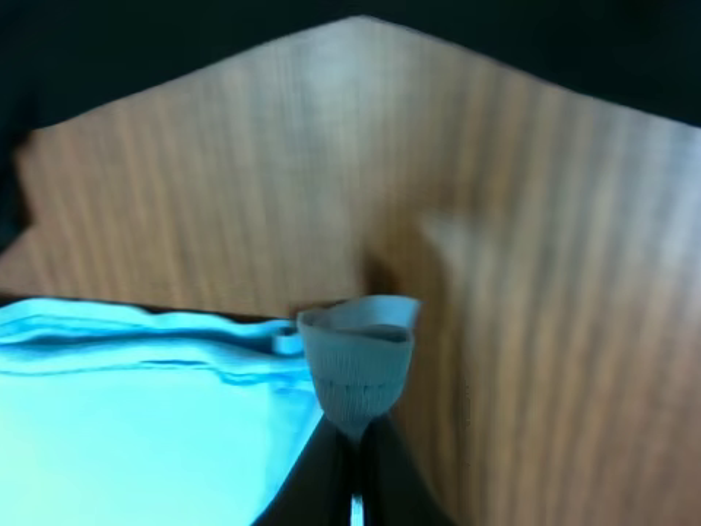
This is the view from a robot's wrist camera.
Seen from the camera, pixel (x=530, y=411) lies at a depth of 0.171 m.
Looking through the camera, pixel (x=679, y=446) is about 0.165 m away.
Pixel (x=181, y=116) appears at a camera distance of 0.143 m.
Along the camera's viewing axis, pixel (x=341, y=310) is 0.164 m out.
From the lens, pixel (x=637, y=452) is about 0.170 m away.
As far as I can tell, pixel (x=15, y=406) is 0.242 m from the camera.
The direct distance between pixel (x=15, y=406) and pixel (x=558, y=393) works out to 0.258 m.
